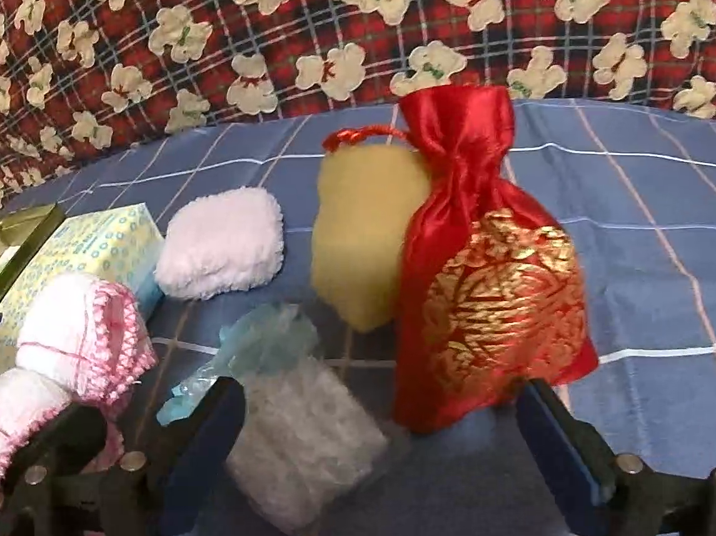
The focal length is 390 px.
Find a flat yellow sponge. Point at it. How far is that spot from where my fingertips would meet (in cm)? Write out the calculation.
Where the fingertips would meet: pixel (382, 382), depth ≈ 12.9 cm
Flat yellow sponge: pixel (363, 234), depth ≈ 13.4 cm
Forward = object depth − fingertip depth = 13.4 − 12.9 = 0.5 cm
Right of the fingertips ≈ -0.7 cm
Down from the fingertips ≈ -5.1 cm
Straight-line distance = √(forward² + right² + down²) = √(0.5² + (-0.7)² + (-5.1)²) = 5.2 cm
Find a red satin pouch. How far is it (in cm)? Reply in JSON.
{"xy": [484, 278], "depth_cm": 11.0}
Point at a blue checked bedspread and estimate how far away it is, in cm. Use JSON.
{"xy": [656, 247], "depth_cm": 17.8}
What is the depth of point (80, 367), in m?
0.089
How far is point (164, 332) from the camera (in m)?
0.179
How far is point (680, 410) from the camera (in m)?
0.114
